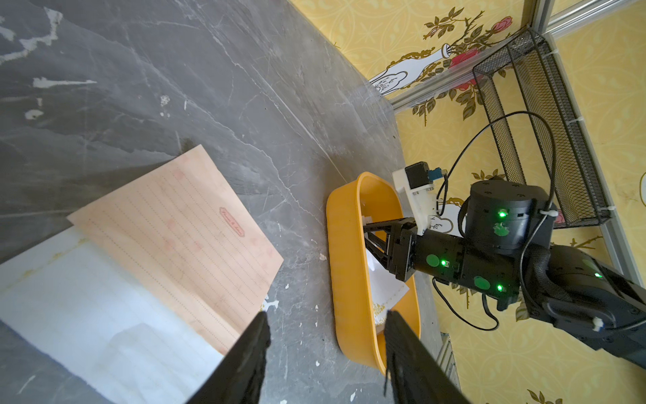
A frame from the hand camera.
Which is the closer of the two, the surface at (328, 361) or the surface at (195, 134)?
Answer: That's the surface at (195, 134).
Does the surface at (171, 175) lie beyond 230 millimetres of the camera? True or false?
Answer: False.
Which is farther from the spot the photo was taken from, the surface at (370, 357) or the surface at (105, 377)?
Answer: The surface at (370, 357) is the more distant one.
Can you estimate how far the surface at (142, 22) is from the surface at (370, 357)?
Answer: That's roughly 368 millimetres.
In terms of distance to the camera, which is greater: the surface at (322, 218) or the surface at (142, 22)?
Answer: I think the surface at (322, 218).
